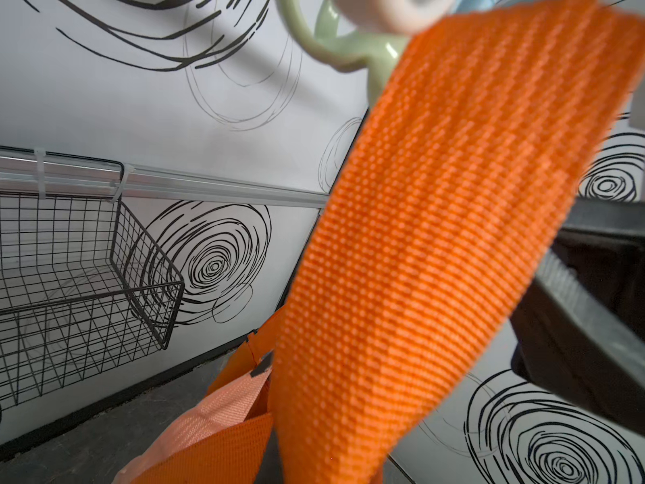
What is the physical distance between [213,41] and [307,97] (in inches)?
8.01

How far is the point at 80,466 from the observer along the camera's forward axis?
0.377m

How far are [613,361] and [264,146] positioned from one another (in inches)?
18.99

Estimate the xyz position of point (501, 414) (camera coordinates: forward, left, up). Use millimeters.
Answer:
(588, -365, -333)

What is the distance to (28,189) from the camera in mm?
233

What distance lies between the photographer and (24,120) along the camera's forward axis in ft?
0.760

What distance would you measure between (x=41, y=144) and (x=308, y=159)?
0.439 metres

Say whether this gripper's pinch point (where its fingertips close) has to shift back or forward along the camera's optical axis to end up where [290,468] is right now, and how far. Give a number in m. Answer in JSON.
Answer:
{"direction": "back", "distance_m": 0.038}

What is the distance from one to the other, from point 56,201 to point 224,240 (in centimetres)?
28.7

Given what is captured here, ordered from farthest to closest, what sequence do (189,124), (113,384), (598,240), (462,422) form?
(462,422) > (113,384) > (189,124) > (598,240)

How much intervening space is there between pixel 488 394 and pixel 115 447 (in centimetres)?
71.6

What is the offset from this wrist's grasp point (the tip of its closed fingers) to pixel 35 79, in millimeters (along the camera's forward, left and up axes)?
(131, 254, 191)

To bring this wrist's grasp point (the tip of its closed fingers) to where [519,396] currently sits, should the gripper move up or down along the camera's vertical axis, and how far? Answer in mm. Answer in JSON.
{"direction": "down", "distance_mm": 236}

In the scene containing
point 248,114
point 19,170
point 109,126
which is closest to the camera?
point 19,170

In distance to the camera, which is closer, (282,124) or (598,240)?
(598,240)

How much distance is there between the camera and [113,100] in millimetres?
277

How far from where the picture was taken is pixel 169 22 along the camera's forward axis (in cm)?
28.3

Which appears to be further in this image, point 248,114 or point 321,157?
point 321,157

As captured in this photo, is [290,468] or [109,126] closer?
[290,468]

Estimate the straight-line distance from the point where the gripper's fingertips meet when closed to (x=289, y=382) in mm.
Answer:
41

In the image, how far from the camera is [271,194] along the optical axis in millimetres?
543

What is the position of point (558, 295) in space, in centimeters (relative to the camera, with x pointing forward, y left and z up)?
(7.9, -6.3, -1.3)

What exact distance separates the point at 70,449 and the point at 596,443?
888 mm

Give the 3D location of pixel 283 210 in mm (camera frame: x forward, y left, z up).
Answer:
(629, 95, 69)

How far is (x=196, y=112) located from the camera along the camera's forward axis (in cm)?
35.4

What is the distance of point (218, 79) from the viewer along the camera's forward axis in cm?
35.6

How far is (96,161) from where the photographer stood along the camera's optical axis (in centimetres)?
26.9
